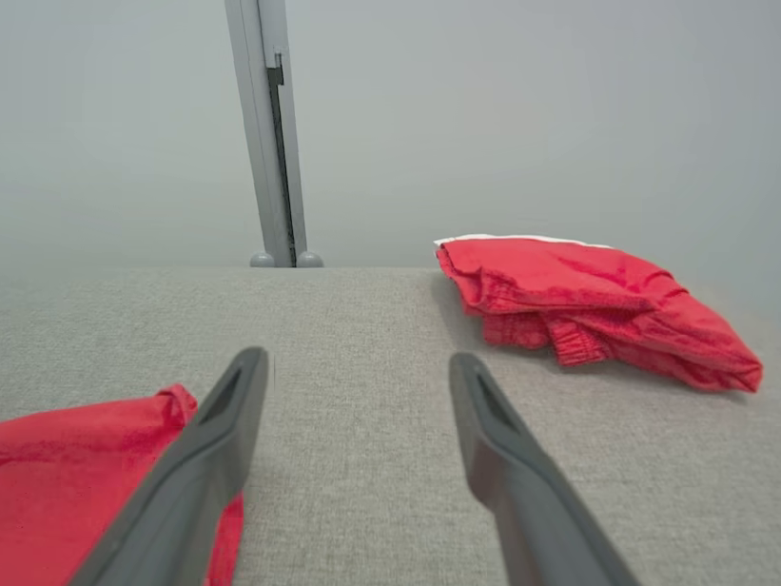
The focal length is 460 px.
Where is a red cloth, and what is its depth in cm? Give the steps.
Location: (570, 296)
Endpoints: (456, 284), (734, 332)
Apparent size = √((734 − 456)² + (332 − 284)²) = 282 px
Physical size ≈ 14.6 cm
Depth = focal length × physical size / apparent size = 460 × 14.6 / 282 = 23.8 cm
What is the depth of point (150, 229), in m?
0.672
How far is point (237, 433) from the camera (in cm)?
8.3
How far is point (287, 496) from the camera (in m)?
0.195
